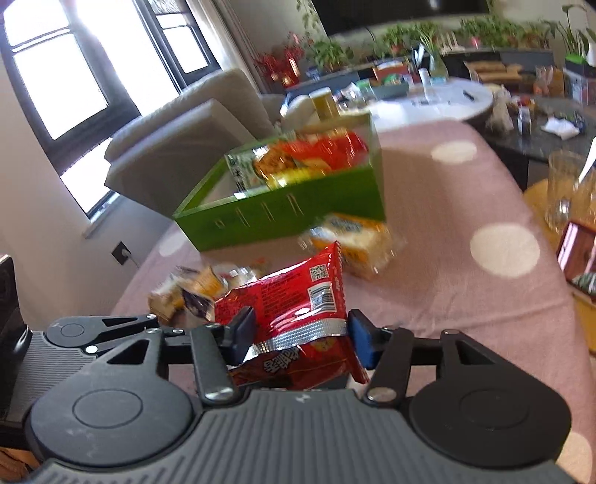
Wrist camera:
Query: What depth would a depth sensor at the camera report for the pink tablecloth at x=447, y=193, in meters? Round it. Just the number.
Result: 0.28
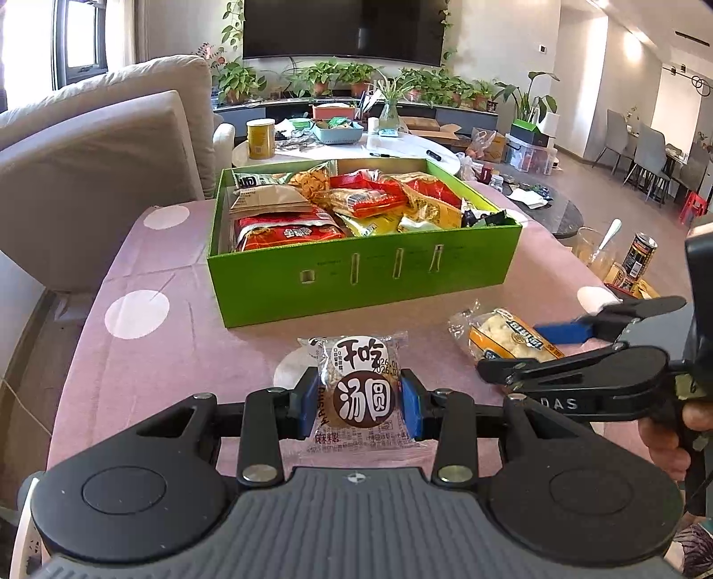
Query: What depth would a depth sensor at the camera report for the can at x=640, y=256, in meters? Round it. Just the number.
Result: 0.44
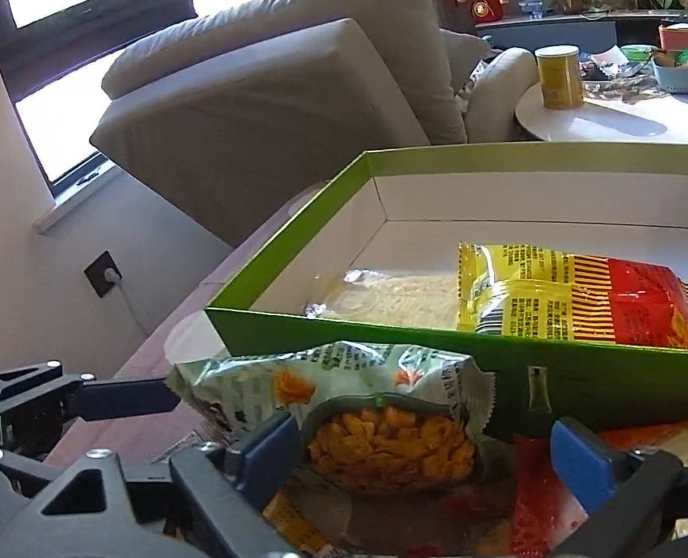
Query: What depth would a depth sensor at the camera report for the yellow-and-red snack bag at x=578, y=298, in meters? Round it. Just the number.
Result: 0.22
